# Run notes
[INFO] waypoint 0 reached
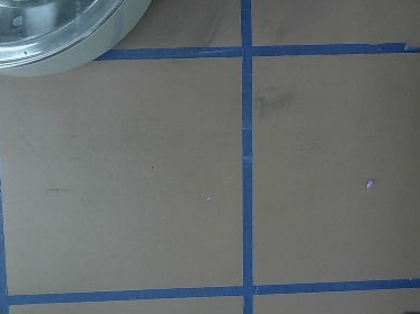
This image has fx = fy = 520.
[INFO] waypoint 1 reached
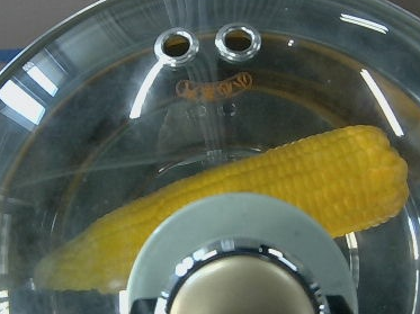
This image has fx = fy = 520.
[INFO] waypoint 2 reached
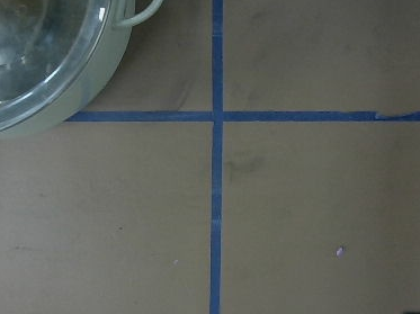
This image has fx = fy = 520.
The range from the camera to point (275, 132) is 496 millimeters.
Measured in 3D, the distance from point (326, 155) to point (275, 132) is 54 millimeters.
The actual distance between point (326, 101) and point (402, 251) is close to 166 millimeters.
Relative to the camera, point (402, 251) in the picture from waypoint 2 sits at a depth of 515 millimeters.
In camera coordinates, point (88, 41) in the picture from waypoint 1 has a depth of 210 millimeters.
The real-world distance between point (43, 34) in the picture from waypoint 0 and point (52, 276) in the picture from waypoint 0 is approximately 259 millimeters.
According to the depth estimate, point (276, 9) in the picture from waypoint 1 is 209 millimeters from the camera.
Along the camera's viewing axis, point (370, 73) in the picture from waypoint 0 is 500 millimeters out.
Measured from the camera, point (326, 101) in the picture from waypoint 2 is 495 millimeters away.
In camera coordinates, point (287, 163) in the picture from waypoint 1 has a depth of 231 millimeters.
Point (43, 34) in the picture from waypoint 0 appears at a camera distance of 362 millimeters.
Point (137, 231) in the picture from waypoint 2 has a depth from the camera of 502 millimeters.
